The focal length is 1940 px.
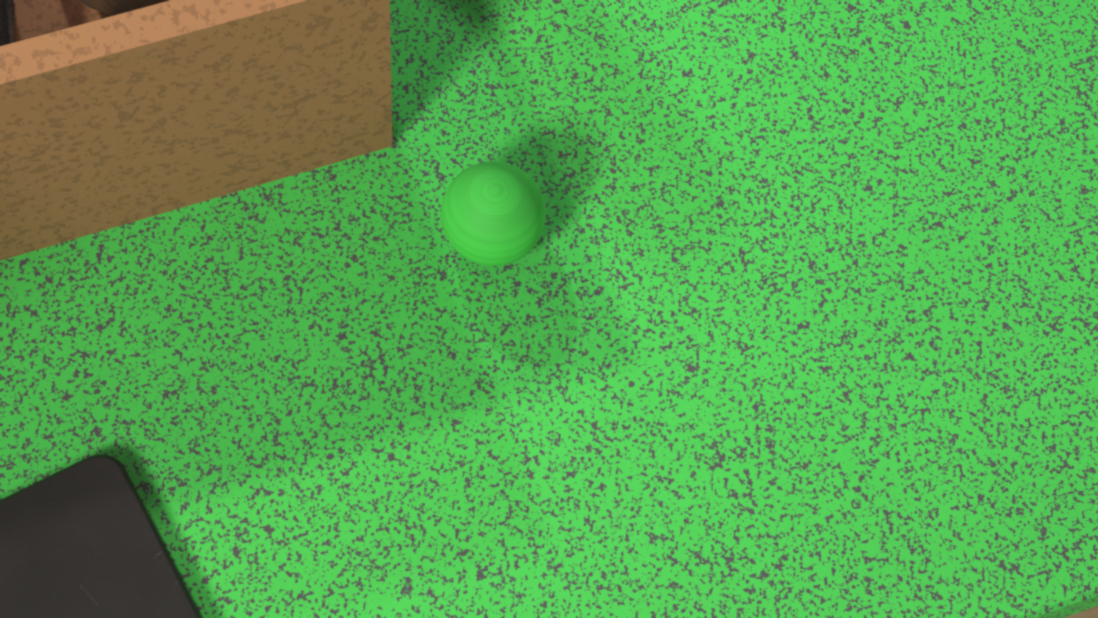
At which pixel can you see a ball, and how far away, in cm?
(492, 213), 71.7 cm

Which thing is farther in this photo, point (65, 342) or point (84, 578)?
point (65, 342)

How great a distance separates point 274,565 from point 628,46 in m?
0.257

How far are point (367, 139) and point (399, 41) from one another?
54 mm

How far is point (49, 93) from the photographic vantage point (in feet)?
2.125

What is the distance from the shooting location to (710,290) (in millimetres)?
752

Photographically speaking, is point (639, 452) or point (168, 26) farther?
point (639, 452)

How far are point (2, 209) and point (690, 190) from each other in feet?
0.862

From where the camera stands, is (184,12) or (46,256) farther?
(46,256)

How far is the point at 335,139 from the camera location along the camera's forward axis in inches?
29.38

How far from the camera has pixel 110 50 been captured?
2.100 feet

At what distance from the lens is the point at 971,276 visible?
761mm

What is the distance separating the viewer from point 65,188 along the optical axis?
2.319 feet

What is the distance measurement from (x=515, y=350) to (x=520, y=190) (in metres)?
0.062

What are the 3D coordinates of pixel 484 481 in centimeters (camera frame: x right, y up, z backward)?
(-2.4, -6.3, -71.5)

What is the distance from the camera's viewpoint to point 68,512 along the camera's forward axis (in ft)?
2.269

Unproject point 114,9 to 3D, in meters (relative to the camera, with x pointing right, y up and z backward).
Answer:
(-0.171, 0.118, -0.766)

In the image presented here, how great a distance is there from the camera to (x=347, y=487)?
0.711 meters
